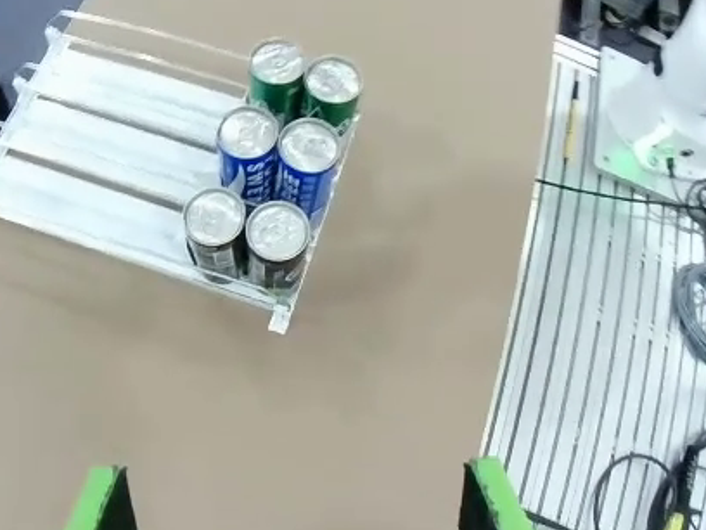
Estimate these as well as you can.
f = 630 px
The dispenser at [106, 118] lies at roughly 639 millimeters from the camera.
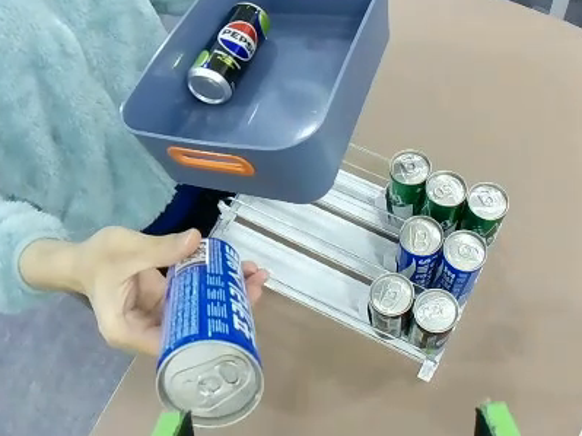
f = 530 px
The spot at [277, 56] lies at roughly 599 millimeters from the camera.
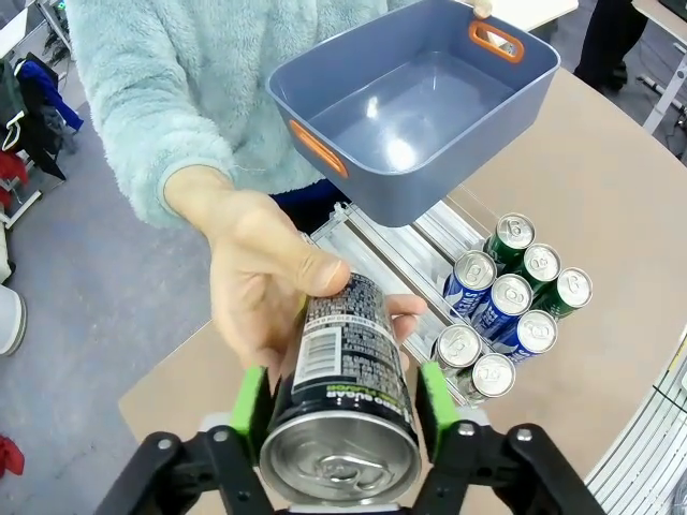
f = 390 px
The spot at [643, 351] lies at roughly 497 millimeters from the camera.
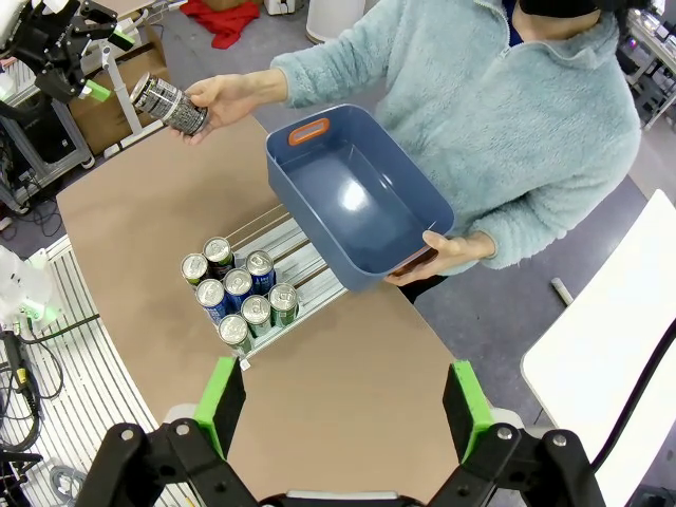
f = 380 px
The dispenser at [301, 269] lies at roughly 831 millimeters from the camera.
